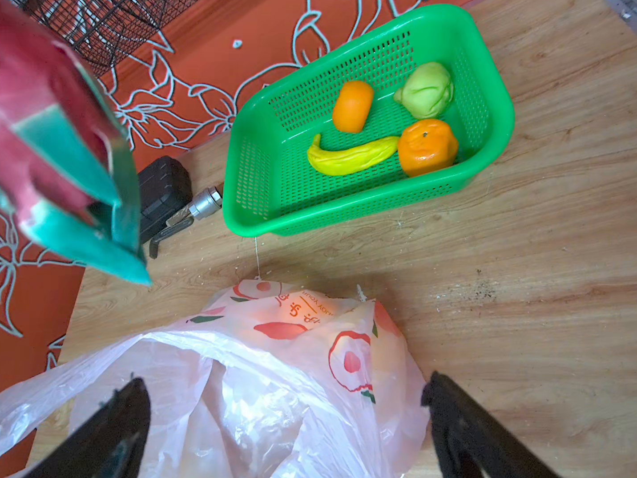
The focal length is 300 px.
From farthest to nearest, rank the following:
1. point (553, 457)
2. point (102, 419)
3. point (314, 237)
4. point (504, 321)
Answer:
1. point (314, 237)
2. point (504, 321)
3. point (553, 457)
4. point (102, 419)

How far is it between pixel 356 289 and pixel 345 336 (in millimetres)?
159

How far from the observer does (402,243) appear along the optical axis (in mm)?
416

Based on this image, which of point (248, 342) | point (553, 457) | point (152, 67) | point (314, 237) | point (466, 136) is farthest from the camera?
point (152, 67)

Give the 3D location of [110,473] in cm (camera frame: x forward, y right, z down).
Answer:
(7.9, -5.6, 5.9)

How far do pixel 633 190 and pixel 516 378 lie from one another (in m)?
0.213

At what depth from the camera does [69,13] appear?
0.469 metres

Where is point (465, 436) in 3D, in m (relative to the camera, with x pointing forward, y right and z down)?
(0.086, 0.038, 0.048)

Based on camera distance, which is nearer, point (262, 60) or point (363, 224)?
point (363, 224)

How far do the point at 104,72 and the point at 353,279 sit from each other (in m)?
0.633

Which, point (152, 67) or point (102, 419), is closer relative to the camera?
point (102, 419)

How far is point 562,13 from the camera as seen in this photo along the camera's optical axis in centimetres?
43.2

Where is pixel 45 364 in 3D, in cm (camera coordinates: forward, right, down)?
(67.4, -65.8, 28.2)

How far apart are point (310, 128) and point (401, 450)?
1.564 ft

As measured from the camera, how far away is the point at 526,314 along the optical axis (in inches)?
13.06

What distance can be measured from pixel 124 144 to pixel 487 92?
35.7 centimetres

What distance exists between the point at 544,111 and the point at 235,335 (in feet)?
1.455

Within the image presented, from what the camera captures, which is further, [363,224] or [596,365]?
[363,224]

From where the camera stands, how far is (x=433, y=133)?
0.386m

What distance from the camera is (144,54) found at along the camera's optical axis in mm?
549

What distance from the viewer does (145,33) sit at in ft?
1.679

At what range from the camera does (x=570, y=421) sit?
0.954 feet

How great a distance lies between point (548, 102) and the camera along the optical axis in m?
0.398
